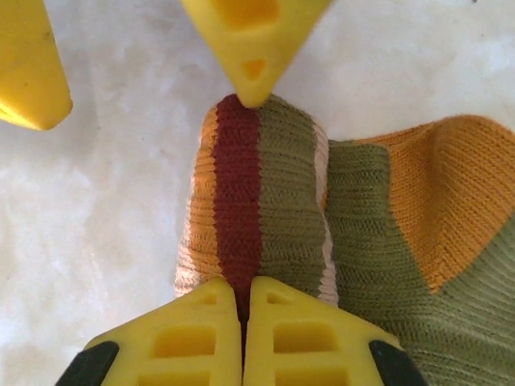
three-part TCP move to the sock at (412, 229) (cm) = 5.1 to the right / 0.6 up / 2.2 forward
